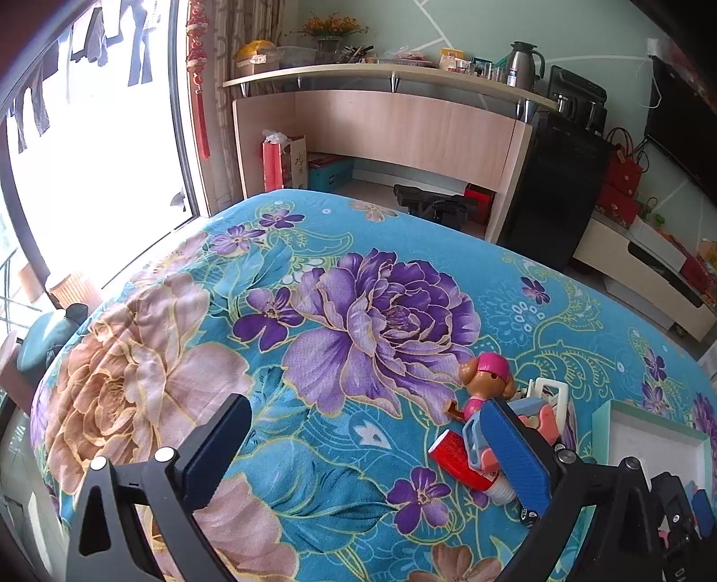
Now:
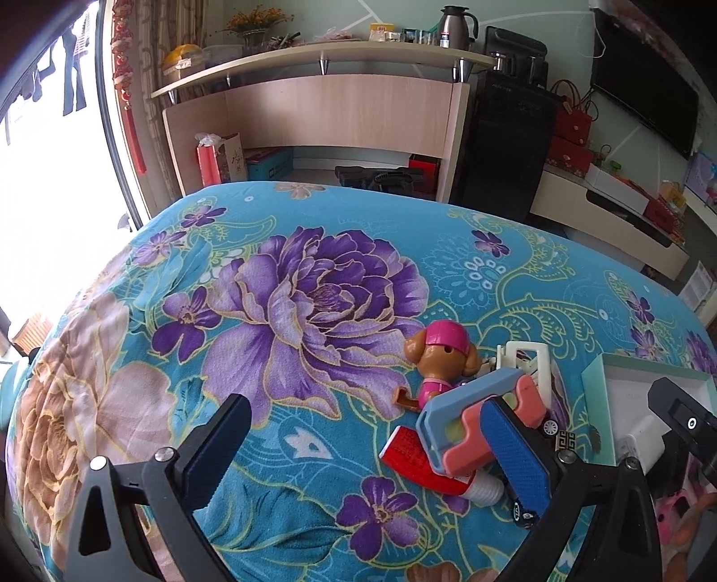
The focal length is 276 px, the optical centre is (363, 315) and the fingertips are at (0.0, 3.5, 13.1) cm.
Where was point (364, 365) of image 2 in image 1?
[424, 379]
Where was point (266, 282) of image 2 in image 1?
[345, 294]
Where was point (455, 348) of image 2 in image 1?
[499, 376]
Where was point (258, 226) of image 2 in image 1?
[336, 240]
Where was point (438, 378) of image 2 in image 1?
[482, 397]
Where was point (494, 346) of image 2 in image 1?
[526, 379]
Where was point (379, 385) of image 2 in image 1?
[434, 397]
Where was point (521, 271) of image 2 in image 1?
[557, 319]
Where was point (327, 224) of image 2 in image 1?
[399, 250]
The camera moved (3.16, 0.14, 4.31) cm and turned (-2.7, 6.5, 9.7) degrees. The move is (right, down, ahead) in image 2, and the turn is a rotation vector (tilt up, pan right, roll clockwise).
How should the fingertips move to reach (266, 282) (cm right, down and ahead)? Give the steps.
Match in image 1: (345, 294)
Lens distortion: too large to triangulate
Estimated depth ≈ 23.2 cm
Right of the camera ≈ -8.6 cm
Down from the camera ≈ -3.0 cm
From the fingertips = (right, down, depth) - fingertips = (-8.6, -3.0, 23.2) - (0.0, 3.5, 13.1) = (-8.6, -6.5, 10.1) cm
Is that point where the fingertips would close? no
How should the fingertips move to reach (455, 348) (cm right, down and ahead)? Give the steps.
Match in image 1: (499, 376)
Lens distortion: too large to triangulate
Estimated depth ≈ 15.5 cm
Right of the camera ≈ 5.4 cm
Down from the camera ≈ 1.9 cm
From the fingertips = (right, down, depth) - fingertips = (5.4, 1.9, 15.5) - (0.0, 3.5, 13.1) = (5.4, -1.6, 2.4) cm
Is that point where the fingertips would close? no
